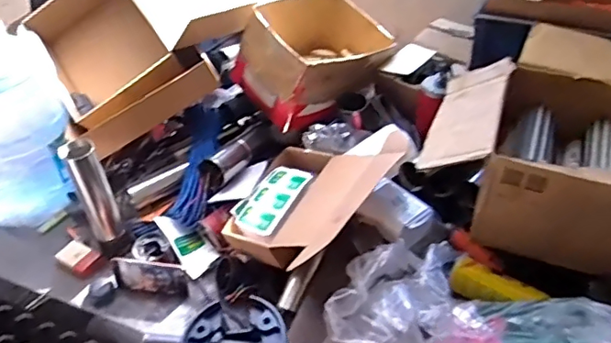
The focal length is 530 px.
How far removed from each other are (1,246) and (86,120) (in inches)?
14.08

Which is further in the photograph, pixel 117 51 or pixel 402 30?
pixel 402 30

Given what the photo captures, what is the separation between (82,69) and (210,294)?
0.749m

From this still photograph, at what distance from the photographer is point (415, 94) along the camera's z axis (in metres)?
1.248

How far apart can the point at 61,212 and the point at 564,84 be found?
3.840 feet

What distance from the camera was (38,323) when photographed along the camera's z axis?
1.460 m

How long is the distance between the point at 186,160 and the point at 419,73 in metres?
0.609

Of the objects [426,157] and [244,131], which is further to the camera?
[244,131]

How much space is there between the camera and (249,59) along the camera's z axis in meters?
1.270

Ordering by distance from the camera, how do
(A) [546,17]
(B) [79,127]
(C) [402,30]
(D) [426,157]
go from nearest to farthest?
(D) [426,157]
(A) [546,17]
(B) [79,127]
(C) [402,30]

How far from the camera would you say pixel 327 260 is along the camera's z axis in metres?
1.043

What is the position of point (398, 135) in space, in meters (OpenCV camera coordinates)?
(0.187, -0.073, 1.061)

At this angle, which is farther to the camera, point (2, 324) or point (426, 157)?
point (2, 324)

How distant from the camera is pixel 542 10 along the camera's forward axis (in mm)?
1052

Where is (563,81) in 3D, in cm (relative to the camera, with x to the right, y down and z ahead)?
(50.1, -17.5, 102.4)

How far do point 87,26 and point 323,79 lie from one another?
2.260 ft

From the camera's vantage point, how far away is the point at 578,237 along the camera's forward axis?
85.6 centimetres

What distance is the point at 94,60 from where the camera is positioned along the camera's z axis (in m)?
1.432

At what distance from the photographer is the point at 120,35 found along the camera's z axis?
4.609 ft

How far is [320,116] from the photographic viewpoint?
1.234 metres

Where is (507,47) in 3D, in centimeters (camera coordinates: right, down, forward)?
(43.5, -26.7, 113.7)

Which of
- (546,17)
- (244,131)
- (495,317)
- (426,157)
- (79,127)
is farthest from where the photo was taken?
(244,131)

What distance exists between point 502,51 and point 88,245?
1023 mm
